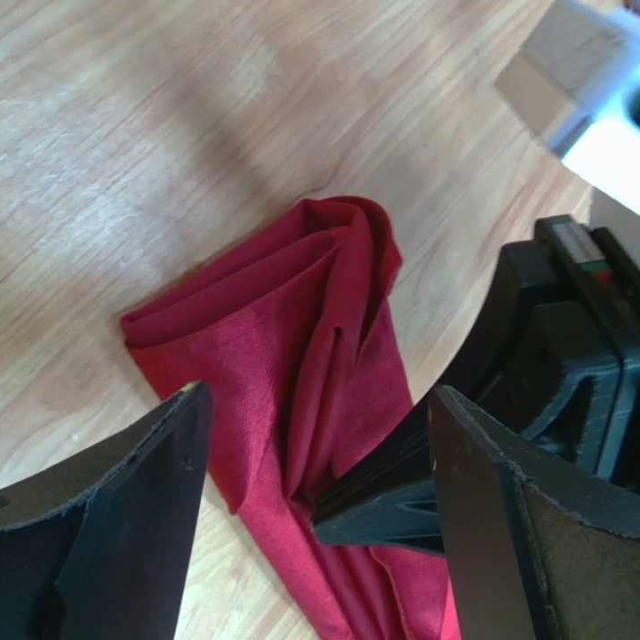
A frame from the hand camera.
How far away from the viewer does the cloth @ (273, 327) sit, in centimeters? No need to be exact.
~20 centimetres
If the jaws kept going straight ahead, would they pass within 1.6 centimetres of the cloth?
no
